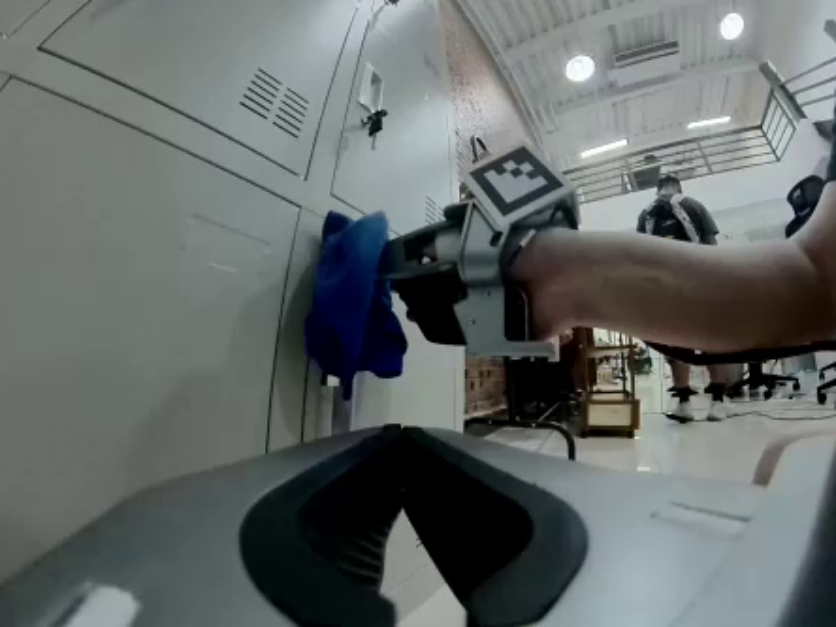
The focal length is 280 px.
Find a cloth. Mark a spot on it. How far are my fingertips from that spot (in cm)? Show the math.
Where the fingertips would meet: at (422, 423), depth ≈ 11.0 cm
Cloth: at (354, 292), depth ≈ 21.3 cm
Forward = object depth - fingertip depth = 21.3 - 11.0 = 10.3 cm
Right of the fingertips ≈ -4.4 cm
Down from the fingertips ≈ -5.4 cm
Straight-line distance = sqrt(forward^2 + right^2 + down^2) = sqrt(10.3^2 + (-4.4)^2 + (-5.4)^2) = 12.4 cm
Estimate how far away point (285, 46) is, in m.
0.253
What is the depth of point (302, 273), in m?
0.243
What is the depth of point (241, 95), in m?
0.210
